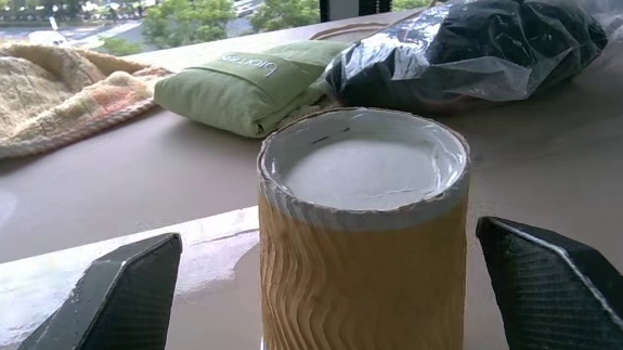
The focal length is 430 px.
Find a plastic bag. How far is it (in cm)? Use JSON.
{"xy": [500, 44], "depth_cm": 25.9}
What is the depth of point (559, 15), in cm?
27.8
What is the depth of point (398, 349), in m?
0.100
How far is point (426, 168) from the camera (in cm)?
9.9
